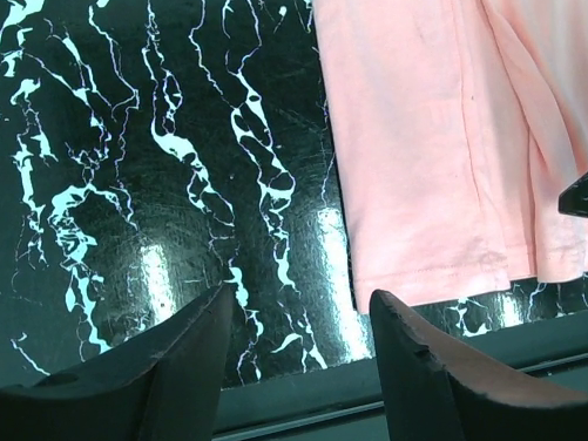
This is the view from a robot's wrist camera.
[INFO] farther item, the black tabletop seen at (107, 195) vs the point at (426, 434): The black tabletop seen at (107, 195)
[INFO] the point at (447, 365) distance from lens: 8 centimeters
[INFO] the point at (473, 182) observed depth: 34 centimeters
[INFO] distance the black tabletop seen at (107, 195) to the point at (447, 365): 28 centimeters
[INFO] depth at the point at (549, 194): 33 centimeters
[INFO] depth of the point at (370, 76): 33 centimeters
